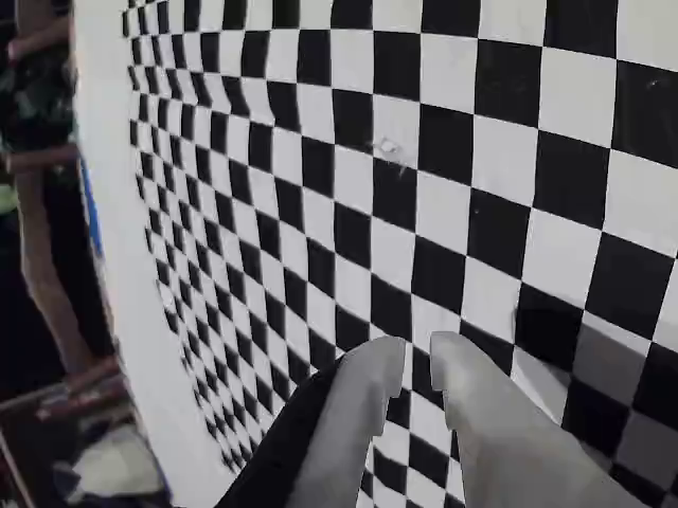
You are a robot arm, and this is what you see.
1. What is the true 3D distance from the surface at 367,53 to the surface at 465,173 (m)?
Around 0.050 m.
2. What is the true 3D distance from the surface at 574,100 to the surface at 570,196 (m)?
Around 0.023 m.
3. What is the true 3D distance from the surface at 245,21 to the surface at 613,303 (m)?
Around 0.178 m.
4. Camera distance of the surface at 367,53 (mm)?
169 mm or so.
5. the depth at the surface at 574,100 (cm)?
The depth is 12.1 cm.
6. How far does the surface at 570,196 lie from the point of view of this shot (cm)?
It's about 13.0 cm away.
